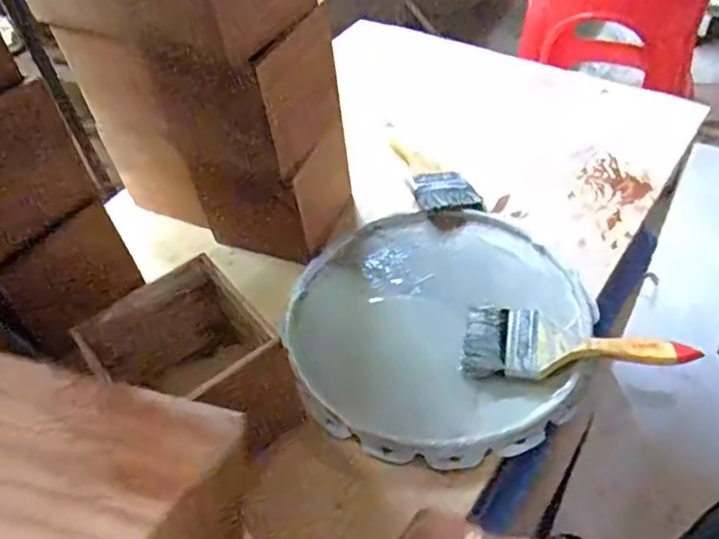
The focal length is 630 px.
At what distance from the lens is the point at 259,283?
0.695 metres

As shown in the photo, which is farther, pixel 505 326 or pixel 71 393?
pixel 505 326

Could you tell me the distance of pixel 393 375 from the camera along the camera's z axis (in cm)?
58.1

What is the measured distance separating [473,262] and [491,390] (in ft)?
0.508

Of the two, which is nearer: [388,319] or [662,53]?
[388,319]

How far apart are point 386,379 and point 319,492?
0.382 feet

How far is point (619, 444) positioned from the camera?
0.818 meters

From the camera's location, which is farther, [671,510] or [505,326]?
[671,510]

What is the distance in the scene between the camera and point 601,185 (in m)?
0.734

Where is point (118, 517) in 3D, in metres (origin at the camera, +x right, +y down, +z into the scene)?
(-0.073, 0.075, 0.189)

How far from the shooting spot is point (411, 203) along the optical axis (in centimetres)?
72.8

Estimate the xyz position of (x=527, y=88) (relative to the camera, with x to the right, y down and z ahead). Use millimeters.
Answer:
(236, -255, 882)

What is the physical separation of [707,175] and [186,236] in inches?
35.76

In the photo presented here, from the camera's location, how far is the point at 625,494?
31.21 inches

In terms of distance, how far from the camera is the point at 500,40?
2.123m

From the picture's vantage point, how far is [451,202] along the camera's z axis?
70.3 cm

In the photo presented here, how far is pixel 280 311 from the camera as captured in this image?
663 mm

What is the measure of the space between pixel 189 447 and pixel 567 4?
1114 mm

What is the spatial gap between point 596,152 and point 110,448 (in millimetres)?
711

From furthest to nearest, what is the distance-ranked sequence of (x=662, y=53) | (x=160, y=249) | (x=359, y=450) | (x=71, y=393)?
(x=662, y=53) > (x=160, y=249) > (x=359, y=450) > (x=71, y=393)

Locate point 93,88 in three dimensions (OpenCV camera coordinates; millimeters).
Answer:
(-279, -190, 657)

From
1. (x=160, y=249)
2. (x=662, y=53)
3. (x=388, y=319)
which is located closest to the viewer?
(x=388, y=319)

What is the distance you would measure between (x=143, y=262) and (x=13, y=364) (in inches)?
18.81
